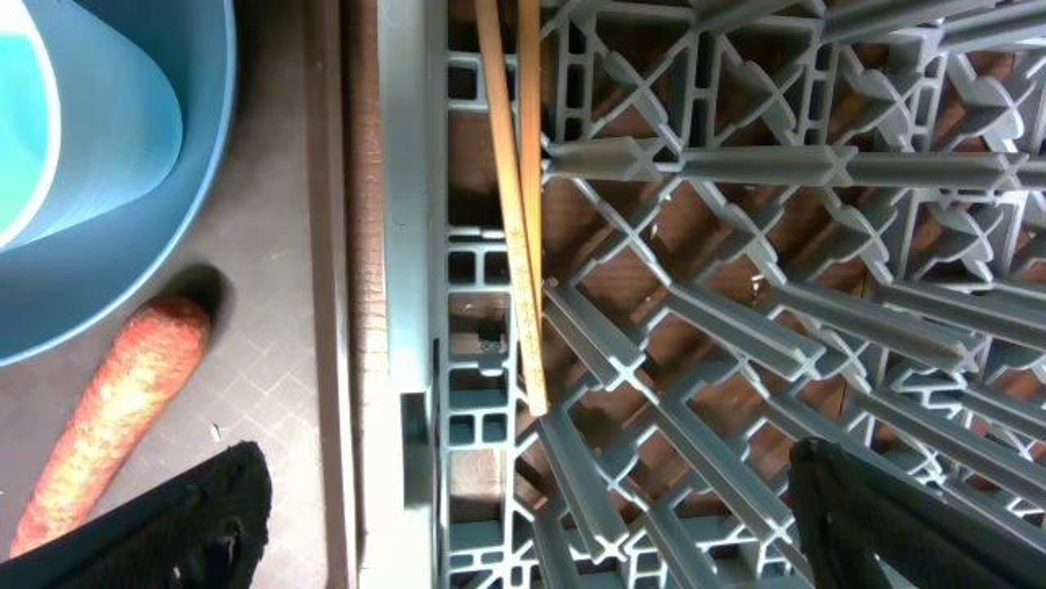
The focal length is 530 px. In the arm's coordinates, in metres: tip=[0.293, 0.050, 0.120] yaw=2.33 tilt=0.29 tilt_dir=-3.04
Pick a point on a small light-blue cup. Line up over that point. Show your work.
Small light-blue cup: pixel (89, 103)
Spot straight below the gripper: (462, 315)
Offset right in the image ≈ -0.090 m
Offset up in the image ≈ 0.070 m
Image right, in the arm's axes = (cos(yaw), sin(yaw)) = (cos(2.33), sin(2.33)) = (-0.688, 0.725)
Image up, in the arm's axes = (-sin(yaw), cos(yaw)) = (-0.725, -0.688)
Move = offset right · image right + offset up · image up = -0.090 · (-0.688, 0.725) + 0.070 · (-0.725, -0.688) = (0.011, -0.113) m
Target = tip + move = (0.293, 0.050) + (0.011, -0.113) = (0.304, -0.063) m
Distance to move = √(0.011² + (-0.113)²) = 0.114 m
Lined up before moving (within 0.02 m)? 0.114 ≥ 0.02, so no
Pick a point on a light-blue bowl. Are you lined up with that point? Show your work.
Light-blue bowl: pixel (71, 275)
Spot straight below the gripper: (462, 315)
Offset right in the image ≈ -0.127 m
Offset up in the image ≈ 0.024 m
Image right, in the arm's axes = (cos(yaw), sin(yaw)) = (cos(2.33), sin(2.33)) = (-0.688, 0.725)
Image up, in the arm's axes = (-sin(yaw), cos(yaw)) = (-0.725, -0.688)
Move = offset right · image right + offset up · image up = -0.127 · (-0.688, 0.725) + 0.024 · (-0.725, -0.688) = (0.070, -0.109) m
Target = tip + move = (0.293, 0.050) + (0.070, -0.109) = (0.363, -0.059) m
Distance to move = √(0.070² + (-0.109)²) = 0.130 m
Lined up (within 0.02 m)? 0.130 ≥ 0.02, so no
